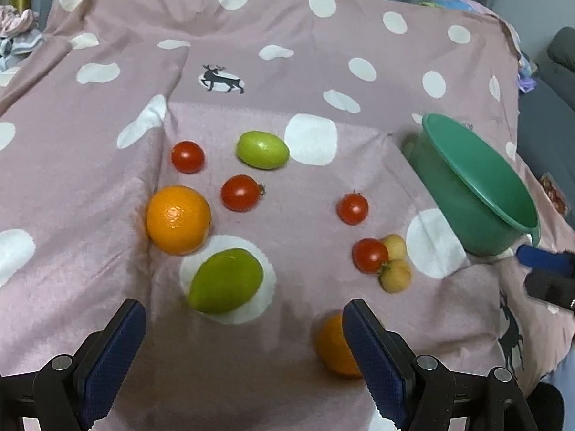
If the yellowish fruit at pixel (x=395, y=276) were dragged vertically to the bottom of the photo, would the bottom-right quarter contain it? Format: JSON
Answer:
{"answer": "yes"}
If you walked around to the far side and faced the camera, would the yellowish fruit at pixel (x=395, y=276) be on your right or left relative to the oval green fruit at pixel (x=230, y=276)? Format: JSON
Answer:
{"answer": "left"}
